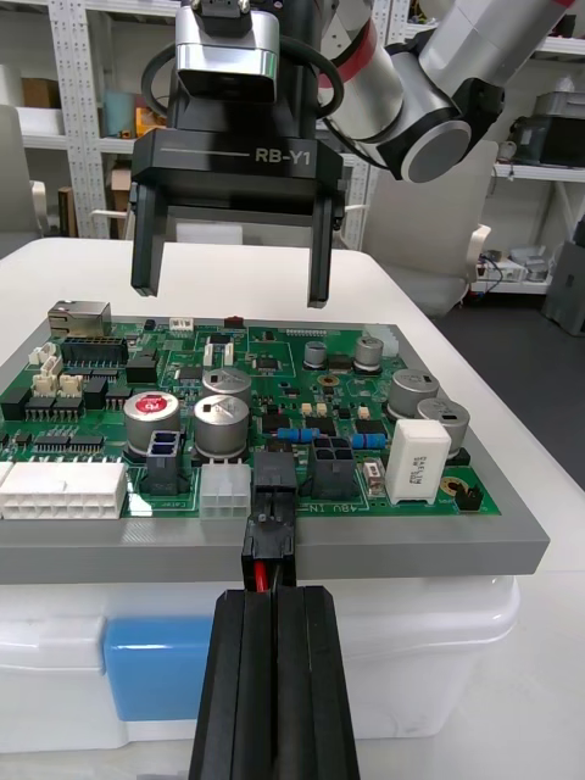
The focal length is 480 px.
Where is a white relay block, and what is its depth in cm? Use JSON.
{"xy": [417, 458], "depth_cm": 13.8}
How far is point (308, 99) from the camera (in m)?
0.256
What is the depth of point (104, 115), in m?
2.568
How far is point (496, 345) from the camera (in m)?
2.840
